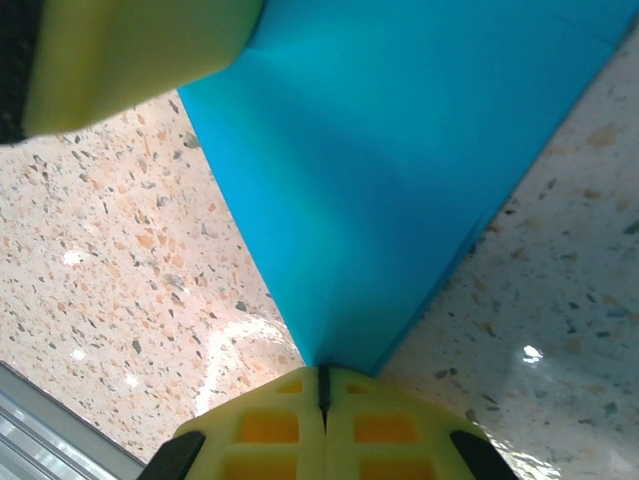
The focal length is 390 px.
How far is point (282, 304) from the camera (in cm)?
8.9
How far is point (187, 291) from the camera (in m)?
0.101
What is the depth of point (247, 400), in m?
0.074
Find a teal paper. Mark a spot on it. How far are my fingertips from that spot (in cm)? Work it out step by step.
Where the fingertips would meet: at (326, 389), depth ≈ 9.3 cm
Teal paper: at (371, 129), depth ≈ 6.5 cm
Forward = object depth - fingertip depth = 6.5 - 9.3 = -2.8 cm
Right of the fingertips ≈ 0.7 cm
Down from the fingertips ≈ -5.4 cm
Straight-line distance = √(forward² + right² + down²) = √((-2.8)² + 0.7² + (-5.4)²) = 6.1 cm
